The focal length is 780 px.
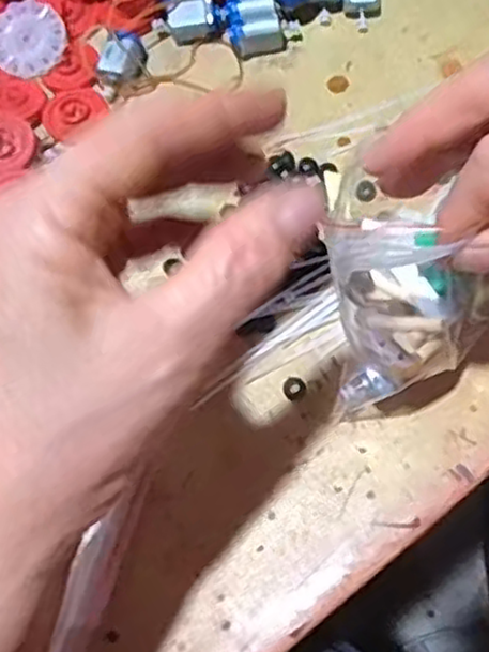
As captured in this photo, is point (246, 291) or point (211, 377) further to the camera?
point (211, 377)

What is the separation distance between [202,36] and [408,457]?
9.44 inches

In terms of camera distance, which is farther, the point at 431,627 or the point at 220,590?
the point at 431,627

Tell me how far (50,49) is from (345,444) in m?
0.25

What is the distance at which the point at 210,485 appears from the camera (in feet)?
1.09

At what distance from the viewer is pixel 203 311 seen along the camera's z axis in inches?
7.54

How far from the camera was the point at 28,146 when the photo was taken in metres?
0.39

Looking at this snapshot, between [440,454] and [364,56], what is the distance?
0.697 ft

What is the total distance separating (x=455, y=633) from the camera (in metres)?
0.93

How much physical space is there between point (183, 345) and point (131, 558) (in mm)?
161

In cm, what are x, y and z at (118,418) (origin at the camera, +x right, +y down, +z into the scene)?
(-3.0, 2.2, 18.8)

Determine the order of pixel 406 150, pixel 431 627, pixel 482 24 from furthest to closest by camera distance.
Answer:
pixel 431 627
pixel 482 24
pixel 406 150

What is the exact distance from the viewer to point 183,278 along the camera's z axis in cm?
19.4

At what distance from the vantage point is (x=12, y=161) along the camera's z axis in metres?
0.39

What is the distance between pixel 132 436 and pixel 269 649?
6.07 inches

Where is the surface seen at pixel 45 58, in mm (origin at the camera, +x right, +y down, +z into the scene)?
(-103, -139, 405)

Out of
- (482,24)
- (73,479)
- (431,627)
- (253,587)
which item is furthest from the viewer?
(431,627)

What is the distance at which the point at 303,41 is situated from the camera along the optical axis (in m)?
0.41

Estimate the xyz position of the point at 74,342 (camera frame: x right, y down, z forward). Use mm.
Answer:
(-40, 4, 188)

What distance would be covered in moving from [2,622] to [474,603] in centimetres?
84.8

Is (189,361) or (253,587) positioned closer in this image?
(189,361)

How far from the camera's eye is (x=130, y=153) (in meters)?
0.20

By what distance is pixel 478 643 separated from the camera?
91.2 centimetres
